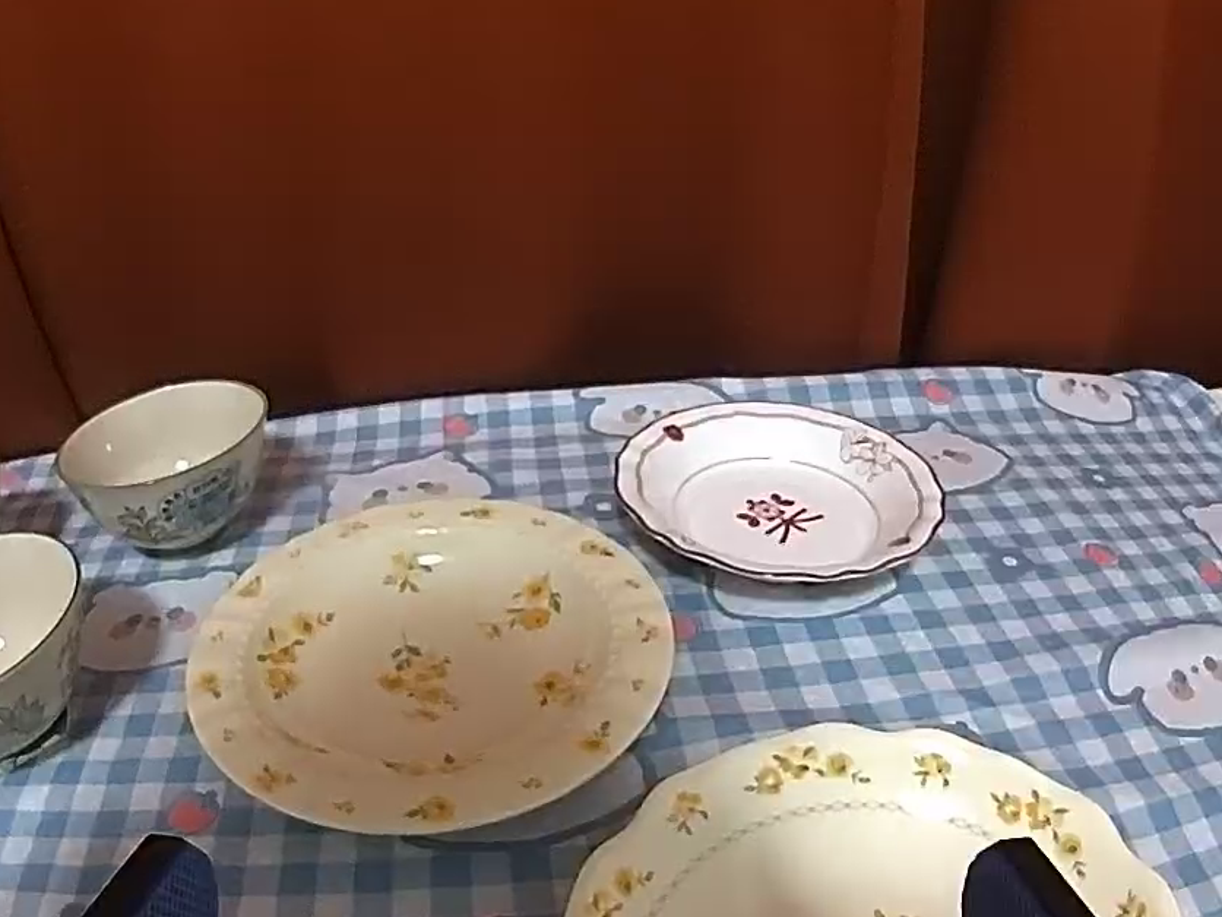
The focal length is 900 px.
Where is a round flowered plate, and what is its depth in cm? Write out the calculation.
Pixel: (418, 666)
Endpoints: (188, 676), (671, 659)
Span in pixels = sqrt((671 - 188)^2 + (676 - 659)^2) = 483 px
Physical span ≈ 19.8 cm
Depth = focal length * physical span / span in pixels = 900 * 19.8 / 483 = 36.9 cm
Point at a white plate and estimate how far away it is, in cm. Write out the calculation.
Pixel: (784, 493)
Endpoints: (617, 485), (942, 499)
Span in pixels = sqrt((942 - 617)^2 + (499 - 485)^2) = 325 px
Physical span ≈ 17.1 cm
Depth = focal length * physical span / span in pixels = 900 * 17.1 / 325 = 47.4 cm
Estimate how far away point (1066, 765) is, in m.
0.34
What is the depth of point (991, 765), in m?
0.30
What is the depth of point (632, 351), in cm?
59.9
